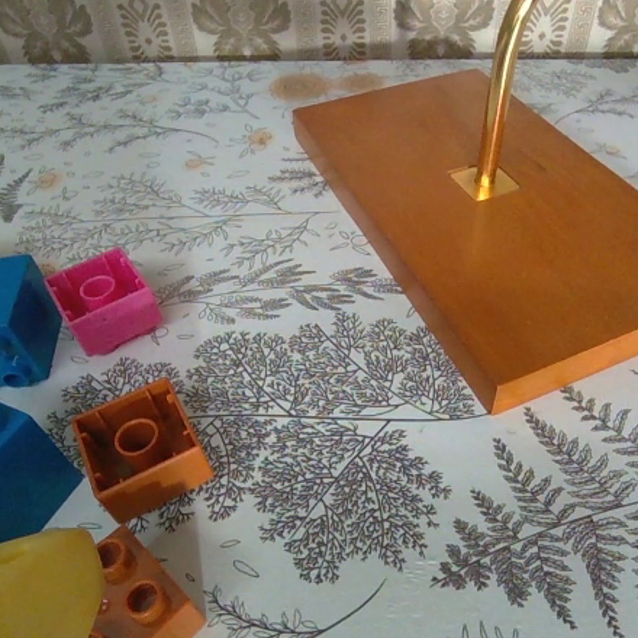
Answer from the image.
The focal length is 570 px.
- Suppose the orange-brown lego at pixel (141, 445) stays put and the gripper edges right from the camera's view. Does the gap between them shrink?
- no
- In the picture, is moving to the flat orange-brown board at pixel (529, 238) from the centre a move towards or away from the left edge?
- away from
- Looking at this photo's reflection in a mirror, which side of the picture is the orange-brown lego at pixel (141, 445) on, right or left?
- right
